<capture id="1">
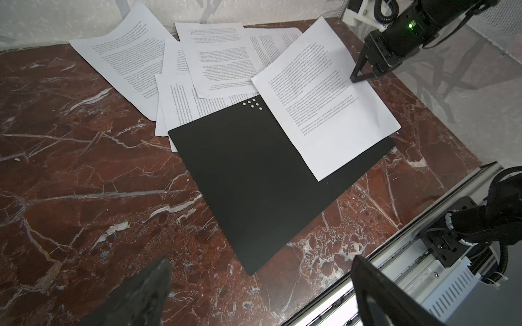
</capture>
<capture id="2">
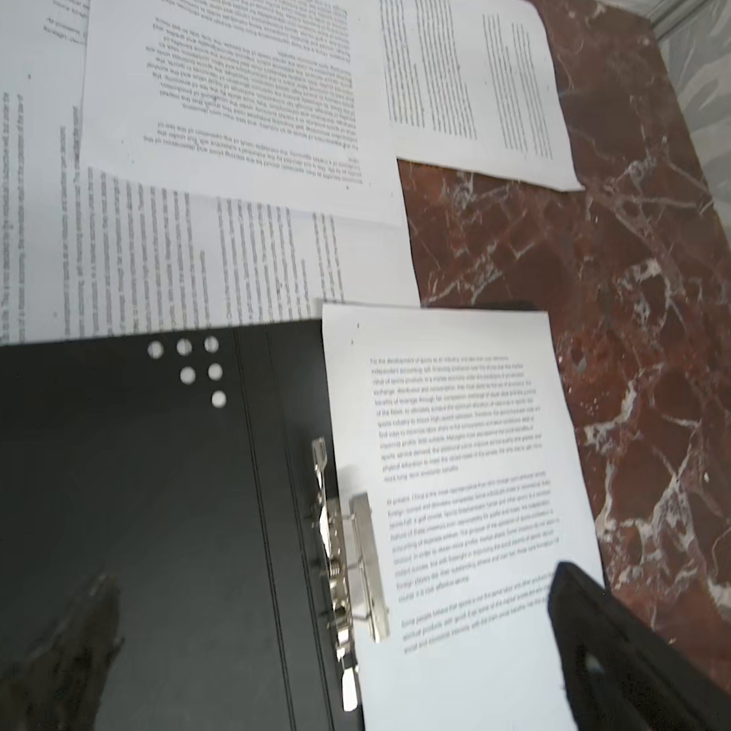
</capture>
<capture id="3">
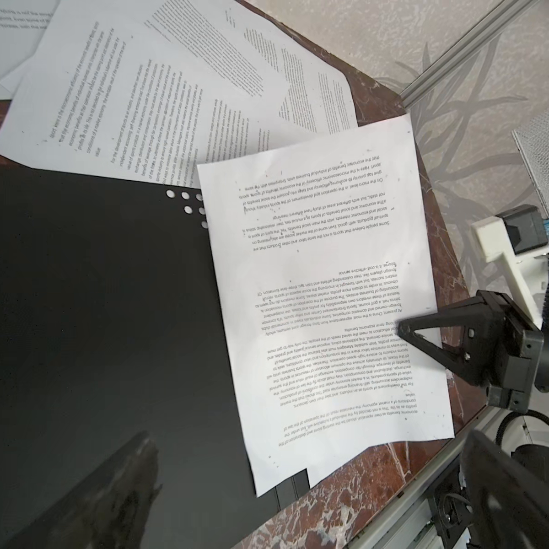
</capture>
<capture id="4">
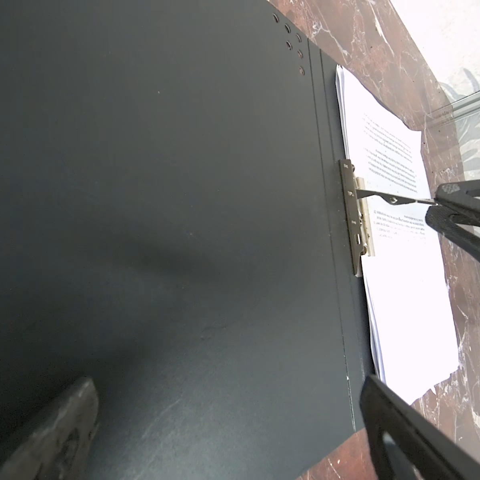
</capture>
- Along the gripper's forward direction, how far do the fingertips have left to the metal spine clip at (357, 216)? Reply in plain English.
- The remaining forward travel before the fingers are even with the metal spine clip at (357, 216) is 15.8 cm.
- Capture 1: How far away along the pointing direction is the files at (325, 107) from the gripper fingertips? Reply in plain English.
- Moving straight along its axis, the tool tip reaches the level of the files at (325, 107) after 37.2 cm.
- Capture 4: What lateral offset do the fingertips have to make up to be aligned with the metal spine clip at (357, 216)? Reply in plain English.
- Lining my fingers up with the metal spine clip at (357, 216) takes a sideways move of 11.7 cm right.
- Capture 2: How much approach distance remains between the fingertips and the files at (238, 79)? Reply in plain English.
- Ignoring sideways offset, the files at (238, 79) are ahead of the fingertips along the tool axis by 28.0 cm.
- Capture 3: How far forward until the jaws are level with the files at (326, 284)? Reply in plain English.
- Along the tool axis, the files at (326, 284) sit beyond the tool tip by 20.8 cm.
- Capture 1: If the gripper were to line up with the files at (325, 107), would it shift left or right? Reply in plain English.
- To reach the files at (325, 107), the hand has to go right.
